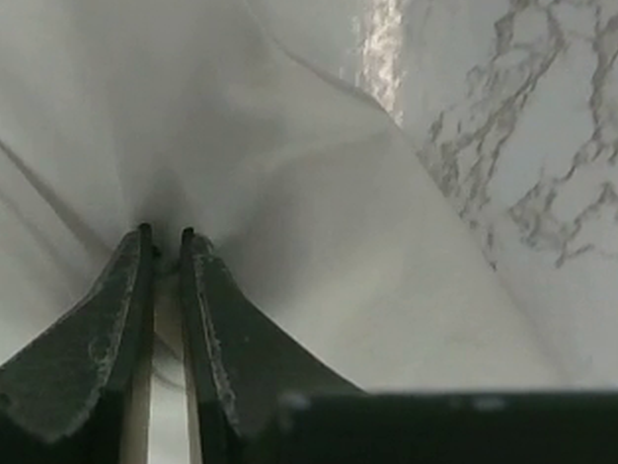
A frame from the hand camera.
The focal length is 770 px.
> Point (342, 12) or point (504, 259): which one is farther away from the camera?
It's point (504, 259).
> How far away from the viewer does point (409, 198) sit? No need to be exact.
I'd say 15 cm.
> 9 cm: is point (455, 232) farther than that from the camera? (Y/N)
Y.
